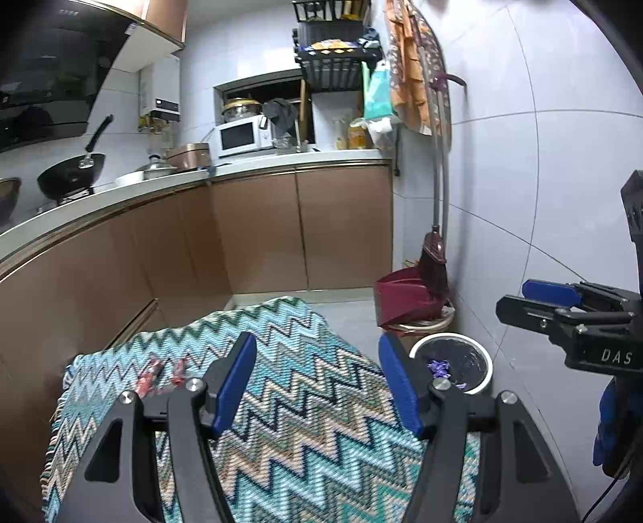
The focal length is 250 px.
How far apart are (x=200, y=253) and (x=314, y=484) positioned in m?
1.058

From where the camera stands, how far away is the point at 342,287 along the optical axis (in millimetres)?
1345

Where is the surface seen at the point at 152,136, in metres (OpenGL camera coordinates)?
(-1.141, 0.923, -1.220)

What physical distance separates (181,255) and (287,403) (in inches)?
32.21

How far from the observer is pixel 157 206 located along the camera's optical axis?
72.4 centimetres

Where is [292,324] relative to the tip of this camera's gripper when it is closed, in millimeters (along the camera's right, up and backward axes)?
(-50, -69, -341)

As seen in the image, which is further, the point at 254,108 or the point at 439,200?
the point at 254,108

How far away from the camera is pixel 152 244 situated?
704mm

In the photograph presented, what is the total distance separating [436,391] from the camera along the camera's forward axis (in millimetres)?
72

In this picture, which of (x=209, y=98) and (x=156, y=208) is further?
(x=209, y=98)

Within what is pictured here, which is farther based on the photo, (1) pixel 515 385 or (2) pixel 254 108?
(2) pixel 254 108

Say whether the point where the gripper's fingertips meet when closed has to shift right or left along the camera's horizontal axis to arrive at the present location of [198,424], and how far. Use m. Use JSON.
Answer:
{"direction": "left", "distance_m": 0.035}

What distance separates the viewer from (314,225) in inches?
47.19

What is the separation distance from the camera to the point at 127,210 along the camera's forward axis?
57.0cm

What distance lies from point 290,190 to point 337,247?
1.211 ft

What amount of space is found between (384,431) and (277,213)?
1085mm

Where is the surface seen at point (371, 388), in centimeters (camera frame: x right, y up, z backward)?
(7.5, -16.4, -31.2)

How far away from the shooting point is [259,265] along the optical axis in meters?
1.306

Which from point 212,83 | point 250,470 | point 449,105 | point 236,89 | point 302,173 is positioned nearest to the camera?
point 250,470

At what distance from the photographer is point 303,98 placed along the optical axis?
131.8 cm

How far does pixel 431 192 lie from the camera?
925 mm

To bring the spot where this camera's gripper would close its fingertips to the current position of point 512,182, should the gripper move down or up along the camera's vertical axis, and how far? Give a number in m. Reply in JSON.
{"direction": "up", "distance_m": 0.250}

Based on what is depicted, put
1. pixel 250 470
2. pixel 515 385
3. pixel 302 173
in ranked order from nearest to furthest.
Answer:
pixel 250 470, pixel 515 385, pixel 302 173

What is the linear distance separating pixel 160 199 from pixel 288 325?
2.259 feet

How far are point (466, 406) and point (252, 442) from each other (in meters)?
0.282

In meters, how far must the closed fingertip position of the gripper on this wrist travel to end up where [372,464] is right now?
0.207

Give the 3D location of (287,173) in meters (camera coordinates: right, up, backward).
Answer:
(-0.143, 0.459, -1.095)
